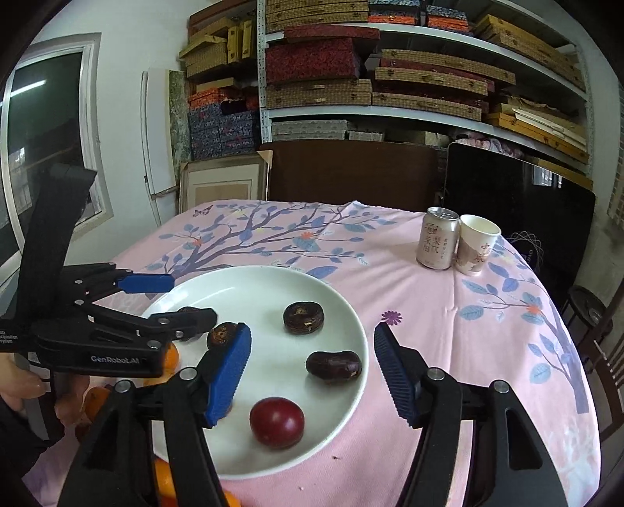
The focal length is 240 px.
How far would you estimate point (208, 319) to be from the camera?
0.533 ft

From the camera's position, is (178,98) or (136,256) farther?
(178,98)

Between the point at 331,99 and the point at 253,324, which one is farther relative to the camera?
the point at 331,99

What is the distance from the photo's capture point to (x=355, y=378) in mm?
181

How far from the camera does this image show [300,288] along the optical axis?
0.956 ft

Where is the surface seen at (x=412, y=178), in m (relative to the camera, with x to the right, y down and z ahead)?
(0.462, -0.407, 1.002)

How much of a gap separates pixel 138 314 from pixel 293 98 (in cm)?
115.0

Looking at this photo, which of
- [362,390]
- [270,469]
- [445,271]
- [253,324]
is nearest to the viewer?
[270,469]

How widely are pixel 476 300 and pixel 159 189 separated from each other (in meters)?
1.630

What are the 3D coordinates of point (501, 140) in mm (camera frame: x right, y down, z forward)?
(952, -639, 811)

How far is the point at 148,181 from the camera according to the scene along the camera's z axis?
114.4 cm

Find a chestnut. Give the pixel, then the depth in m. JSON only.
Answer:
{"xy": [334, 366], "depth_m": 0.186}

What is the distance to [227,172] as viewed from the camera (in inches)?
47.79

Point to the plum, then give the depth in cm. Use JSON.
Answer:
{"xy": [277, 425], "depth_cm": 13.8}

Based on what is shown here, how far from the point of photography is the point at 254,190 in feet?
3.939

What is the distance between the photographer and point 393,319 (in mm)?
275

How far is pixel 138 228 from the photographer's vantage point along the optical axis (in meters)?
1.157

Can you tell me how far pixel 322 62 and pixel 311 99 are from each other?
20.9 centimetres

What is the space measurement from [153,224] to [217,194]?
1.579ft
